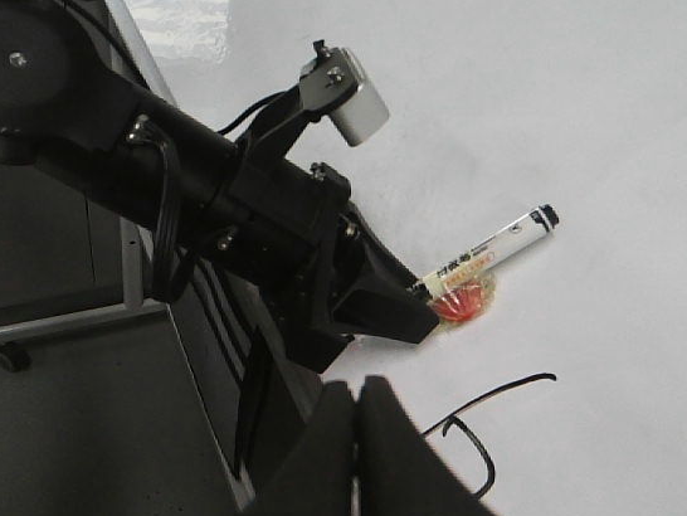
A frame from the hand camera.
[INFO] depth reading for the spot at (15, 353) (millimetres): 1432
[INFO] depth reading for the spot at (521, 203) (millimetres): 360
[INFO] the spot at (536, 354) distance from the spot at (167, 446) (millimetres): 1078
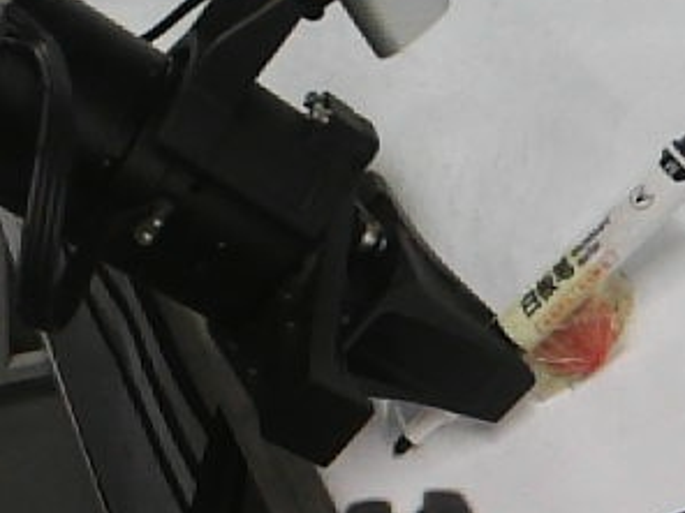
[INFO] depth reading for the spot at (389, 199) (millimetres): 331
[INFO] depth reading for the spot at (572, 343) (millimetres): 351
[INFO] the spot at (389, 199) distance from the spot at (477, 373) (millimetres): 57
